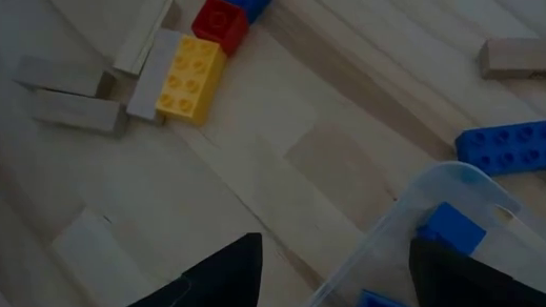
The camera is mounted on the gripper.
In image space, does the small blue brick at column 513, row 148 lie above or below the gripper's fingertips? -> Above
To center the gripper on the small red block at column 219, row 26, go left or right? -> Left
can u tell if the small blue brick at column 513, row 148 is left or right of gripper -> Right
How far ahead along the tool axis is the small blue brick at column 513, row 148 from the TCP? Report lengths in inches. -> Around 5.1 in
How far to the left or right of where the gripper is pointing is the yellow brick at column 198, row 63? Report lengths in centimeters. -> 9.5 cm left
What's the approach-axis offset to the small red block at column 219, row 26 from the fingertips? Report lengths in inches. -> Around 7.7 in
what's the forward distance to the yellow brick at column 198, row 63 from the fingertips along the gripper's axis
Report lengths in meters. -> Around 0.182 m
